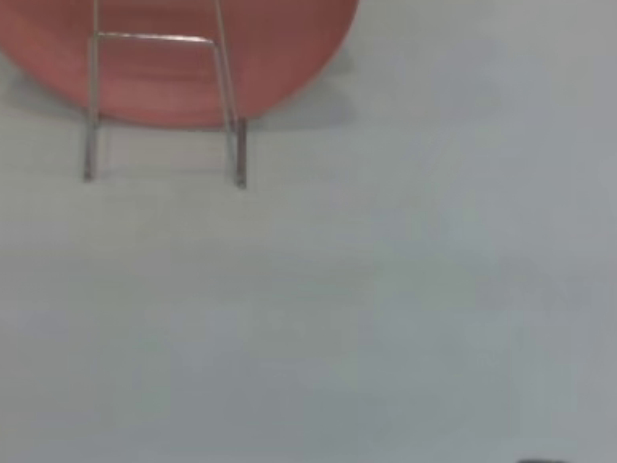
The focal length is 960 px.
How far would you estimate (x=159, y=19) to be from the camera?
552 millimetres

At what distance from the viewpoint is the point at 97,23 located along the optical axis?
0.540 meters

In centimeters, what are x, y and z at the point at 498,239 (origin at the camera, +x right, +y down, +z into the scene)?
(10.4, 0.5, 53.7)

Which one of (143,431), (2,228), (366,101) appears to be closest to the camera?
(143,431)

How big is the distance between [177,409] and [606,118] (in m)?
0.314

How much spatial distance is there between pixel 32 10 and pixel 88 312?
0.559 ft

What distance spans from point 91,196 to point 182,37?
10.4cm

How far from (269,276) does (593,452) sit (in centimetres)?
18.3

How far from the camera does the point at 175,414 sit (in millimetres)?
461

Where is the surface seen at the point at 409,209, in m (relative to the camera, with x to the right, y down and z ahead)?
(0.056, -0.012, 0.544)

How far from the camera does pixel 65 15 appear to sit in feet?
1.771

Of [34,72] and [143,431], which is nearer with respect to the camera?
[143,431]

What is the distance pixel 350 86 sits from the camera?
595mm

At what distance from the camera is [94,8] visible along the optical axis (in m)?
0.536

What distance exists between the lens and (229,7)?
0.551m

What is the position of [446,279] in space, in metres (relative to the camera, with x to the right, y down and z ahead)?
(0.073, 0.026, 0.519)

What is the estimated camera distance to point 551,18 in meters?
0.642

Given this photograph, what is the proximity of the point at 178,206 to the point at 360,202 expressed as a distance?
10.1 centimetres

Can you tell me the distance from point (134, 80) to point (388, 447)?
0.831 feet

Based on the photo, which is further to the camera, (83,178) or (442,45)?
(442,45)

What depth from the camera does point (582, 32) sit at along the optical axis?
636mm

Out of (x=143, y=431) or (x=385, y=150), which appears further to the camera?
(x=385, y=150)

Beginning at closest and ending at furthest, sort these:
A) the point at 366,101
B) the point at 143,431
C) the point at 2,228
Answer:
the point at 143,431
the point at 2,228
the point at 366,101
